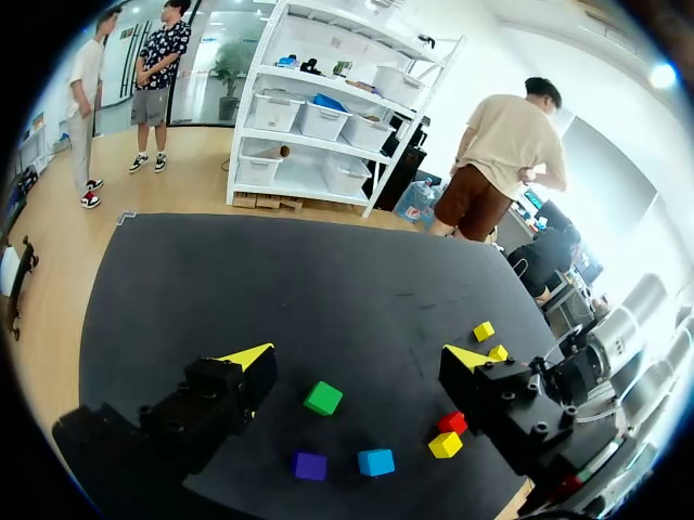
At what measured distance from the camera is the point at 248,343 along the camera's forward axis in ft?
0.81

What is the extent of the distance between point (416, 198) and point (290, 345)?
2109 millimetres

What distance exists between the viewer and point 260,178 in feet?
4.54

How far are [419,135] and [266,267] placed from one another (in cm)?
197.3

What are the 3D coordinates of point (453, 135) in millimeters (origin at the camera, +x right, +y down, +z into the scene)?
(1162, -1554, 2260)

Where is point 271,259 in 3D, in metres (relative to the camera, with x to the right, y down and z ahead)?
(-0.137, -0.008, 0.347)

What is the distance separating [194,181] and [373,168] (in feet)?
5.07

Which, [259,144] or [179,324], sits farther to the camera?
[259,144]

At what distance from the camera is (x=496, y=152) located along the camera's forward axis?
1.01 m

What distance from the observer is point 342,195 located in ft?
5.72

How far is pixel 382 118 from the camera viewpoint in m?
1.72

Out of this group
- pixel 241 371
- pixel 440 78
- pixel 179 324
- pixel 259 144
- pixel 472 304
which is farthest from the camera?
pixel 259 144

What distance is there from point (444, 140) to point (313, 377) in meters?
2.82

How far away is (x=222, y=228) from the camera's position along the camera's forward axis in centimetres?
34.3

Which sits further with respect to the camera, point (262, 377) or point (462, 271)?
point (462, 271)

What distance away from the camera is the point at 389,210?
7.268 ft

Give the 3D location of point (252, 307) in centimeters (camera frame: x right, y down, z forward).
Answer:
(-14.1, 5.7, 28.1)

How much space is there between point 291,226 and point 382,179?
4.967 ft

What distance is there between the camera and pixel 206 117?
2.11m

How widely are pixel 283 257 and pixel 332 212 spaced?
1.52m

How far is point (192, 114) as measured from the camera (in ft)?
6.44

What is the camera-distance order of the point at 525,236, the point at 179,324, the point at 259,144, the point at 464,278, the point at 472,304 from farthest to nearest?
the point at 525,236
the point at 259,144
the point at 464,278
the point at 472,304
the point at 179,324

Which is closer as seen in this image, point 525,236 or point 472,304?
point 472,304
